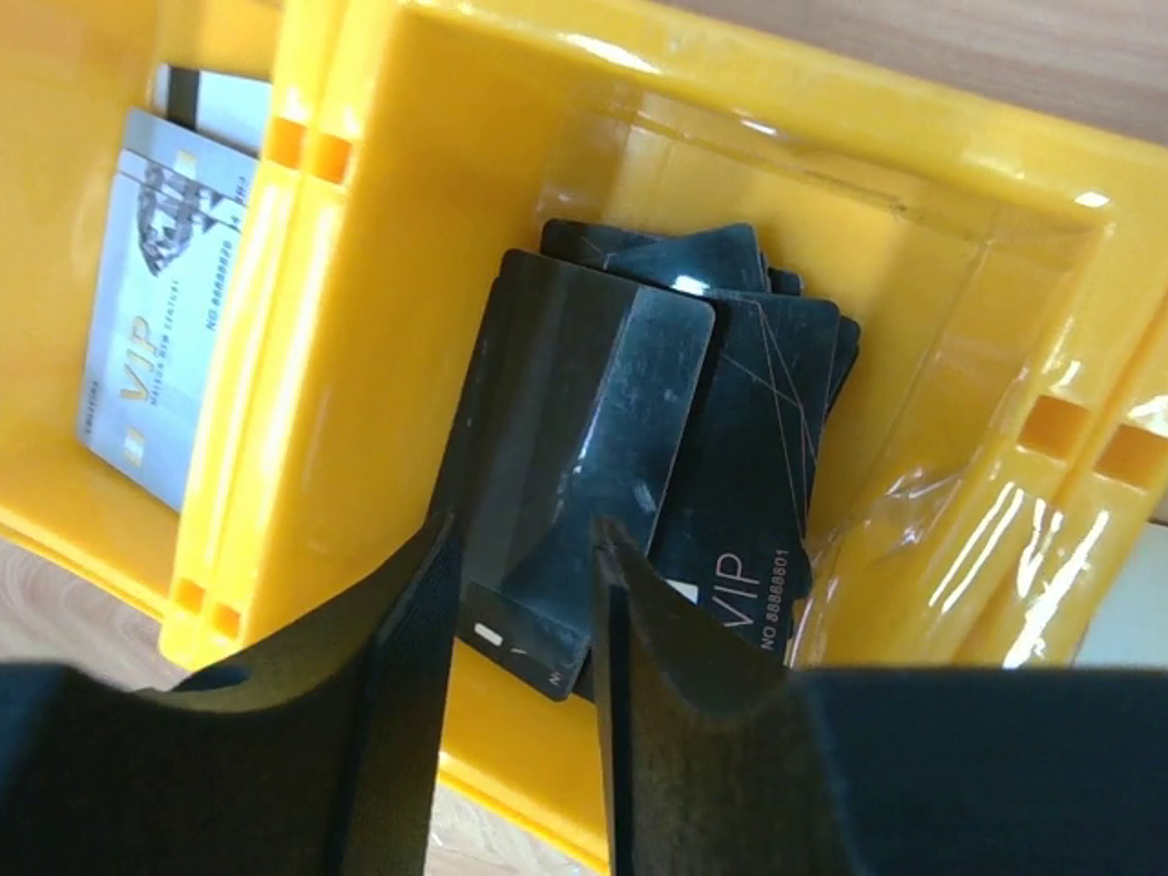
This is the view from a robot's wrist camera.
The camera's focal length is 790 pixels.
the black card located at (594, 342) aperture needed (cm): 5.6
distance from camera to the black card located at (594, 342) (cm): 18.1
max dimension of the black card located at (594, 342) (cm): 10.4
